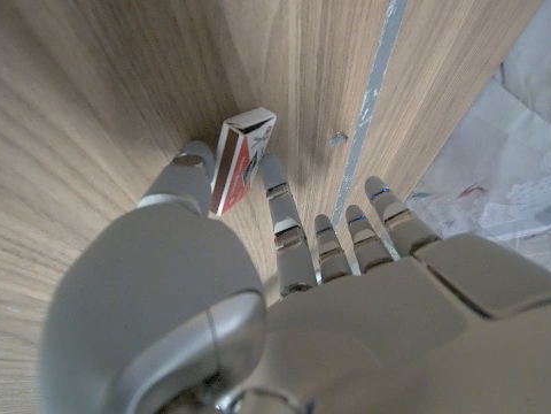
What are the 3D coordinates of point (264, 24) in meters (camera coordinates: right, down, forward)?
(-0.004, -0.076, 0.119)

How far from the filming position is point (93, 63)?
0.321ft

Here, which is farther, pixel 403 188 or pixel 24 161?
pixel 403 188

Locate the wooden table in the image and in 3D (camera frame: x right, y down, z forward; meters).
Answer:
(43, 127), at (-0.084, -0.027, 0.103)

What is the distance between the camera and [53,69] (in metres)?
0.094

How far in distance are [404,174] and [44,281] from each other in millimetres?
445

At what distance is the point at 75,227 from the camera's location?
14.1 centimetres

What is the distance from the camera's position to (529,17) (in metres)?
0.265

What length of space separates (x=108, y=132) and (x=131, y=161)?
1.7 centimetres

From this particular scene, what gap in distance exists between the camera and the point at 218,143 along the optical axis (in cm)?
13.0

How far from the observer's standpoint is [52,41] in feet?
0.292

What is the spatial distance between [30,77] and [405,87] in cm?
24.4

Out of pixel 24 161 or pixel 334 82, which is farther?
pixel 334 82

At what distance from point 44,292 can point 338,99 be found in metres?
0.214

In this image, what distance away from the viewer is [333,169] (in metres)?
0.256

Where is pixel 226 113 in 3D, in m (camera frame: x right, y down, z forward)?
(-0.025, -0.046, 0.141)

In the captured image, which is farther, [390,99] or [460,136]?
[460,136]

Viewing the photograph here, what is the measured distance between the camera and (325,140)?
0.212m
